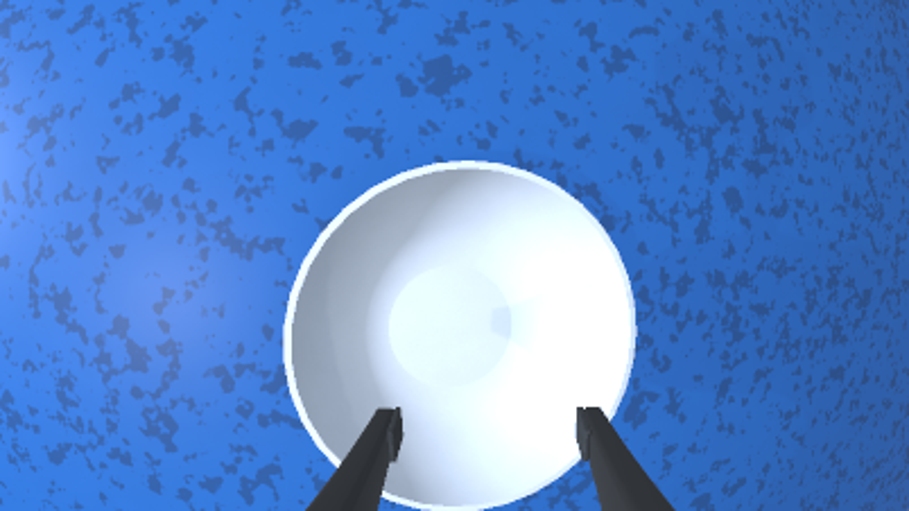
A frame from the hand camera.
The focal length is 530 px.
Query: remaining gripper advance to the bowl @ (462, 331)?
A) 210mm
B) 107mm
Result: B
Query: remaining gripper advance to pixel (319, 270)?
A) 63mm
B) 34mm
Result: A
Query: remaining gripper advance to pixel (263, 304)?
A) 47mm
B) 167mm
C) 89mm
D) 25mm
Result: C
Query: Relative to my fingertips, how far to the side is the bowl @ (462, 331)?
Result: Left by 13mm
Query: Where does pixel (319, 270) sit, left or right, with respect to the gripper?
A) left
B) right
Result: A
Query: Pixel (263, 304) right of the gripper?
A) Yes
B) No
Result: B
